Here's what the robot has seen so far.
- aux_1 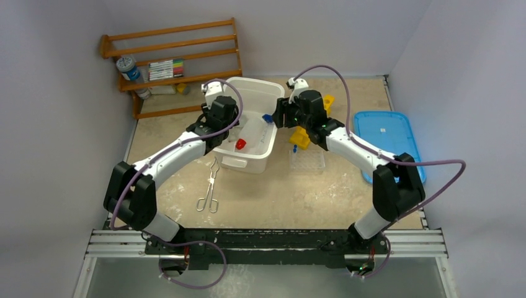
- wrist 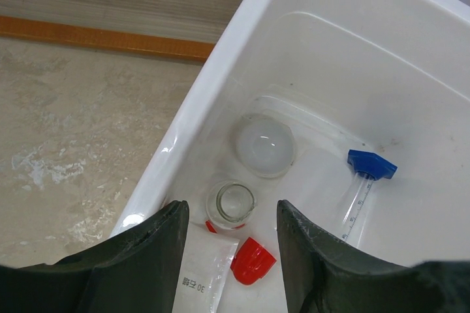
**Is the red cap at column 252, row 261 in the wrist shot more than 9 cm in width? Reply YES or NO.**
NO

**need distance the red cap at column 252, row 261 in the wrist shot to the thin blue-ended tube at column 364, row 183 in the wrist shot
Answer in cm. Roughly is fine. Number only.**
15

